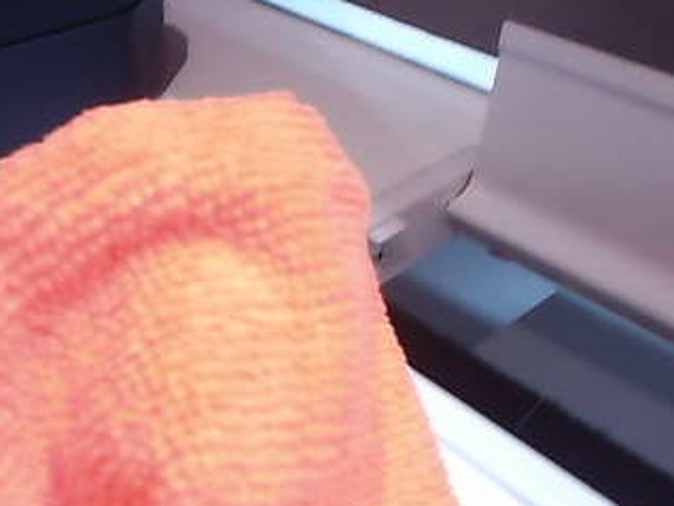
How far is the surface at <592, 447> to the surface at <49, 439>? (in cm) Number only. 18.0
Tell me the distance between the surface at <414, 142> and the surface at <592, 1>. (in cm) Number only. 8.0
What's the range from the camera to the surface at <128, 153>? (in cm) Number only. 10.2
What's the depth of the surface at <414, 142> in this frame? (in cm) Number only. 37.3
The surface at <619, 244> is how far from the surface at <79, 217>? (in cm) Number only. 24.6
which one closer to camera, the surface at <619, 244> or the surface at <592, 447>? surface at <592, 447>
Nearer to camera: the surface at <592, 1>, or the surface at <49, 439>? surface at <49, 439>
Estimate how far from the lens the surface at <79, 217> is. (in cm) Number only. 9.8
